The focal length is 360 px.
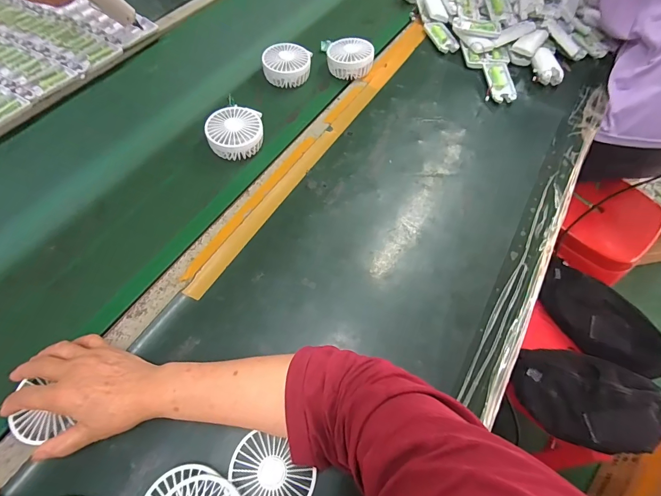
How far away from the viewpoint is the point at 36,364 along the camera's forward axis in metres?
0.387

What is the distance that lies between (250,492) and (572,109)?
817mm

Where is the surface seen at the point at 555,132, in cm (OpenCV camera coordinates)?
(41.7, -21.4, 65.4)

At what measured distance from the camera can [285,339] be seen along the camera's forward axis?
45.1cm

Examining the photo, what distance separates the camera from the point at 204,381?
14.65 inches

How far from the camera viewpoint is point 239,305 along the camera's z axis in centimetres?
46.2

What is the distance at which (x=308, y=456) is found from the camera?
355 mm

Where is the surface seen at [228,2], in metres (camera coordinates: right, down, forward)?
(-0.245, -0.590, 0.838)

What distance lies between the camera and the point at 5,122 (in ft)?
1.900

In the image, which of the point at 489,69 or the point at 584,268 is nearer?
the point at 489,69

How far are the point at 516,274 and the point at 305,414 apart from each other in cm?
35.6

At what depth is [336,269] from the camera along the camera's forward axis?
494 millimetres

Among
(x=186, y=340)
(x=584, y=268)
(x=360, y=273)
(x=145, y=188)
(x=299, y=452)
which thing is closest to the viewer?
(x=299, y=452)

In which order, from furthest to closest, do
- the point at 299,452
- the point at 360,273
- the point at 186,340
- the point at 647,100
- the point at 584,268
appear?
the point at 584,268 > the point at 647,100 > the point at 360,273 > the point at 186,340 > the point at 299,452

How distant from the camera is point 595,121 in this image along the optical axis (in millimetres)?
678

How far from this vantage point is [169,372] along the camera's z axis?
0.382 meters

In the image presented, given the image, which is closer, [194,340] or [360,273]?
[194,340]

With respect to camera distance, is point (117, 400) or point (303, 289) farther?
point (303, 289)

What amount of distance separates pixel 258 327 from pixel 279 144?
309 mm

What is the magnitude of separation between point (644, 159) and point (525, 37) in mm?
348

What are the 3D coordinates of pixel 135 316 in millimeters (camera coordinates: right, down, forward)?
(-242, 84, 443)

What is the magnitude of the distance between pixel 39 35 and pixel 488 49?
90.6 centimetres

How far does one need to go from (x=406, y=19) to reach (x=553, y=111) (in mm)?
387
